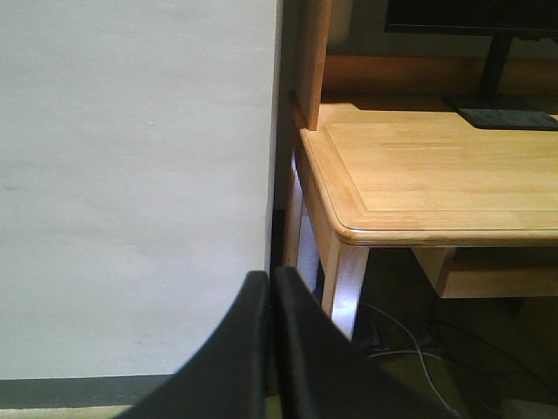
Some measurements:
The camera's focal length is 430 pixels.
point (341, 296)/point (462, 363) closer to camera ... Point (341, 296)
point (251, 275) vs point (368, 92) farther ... Point (368, 92)
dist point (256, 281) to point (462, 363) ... 1338 mm
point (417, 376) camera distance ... 1193 mm
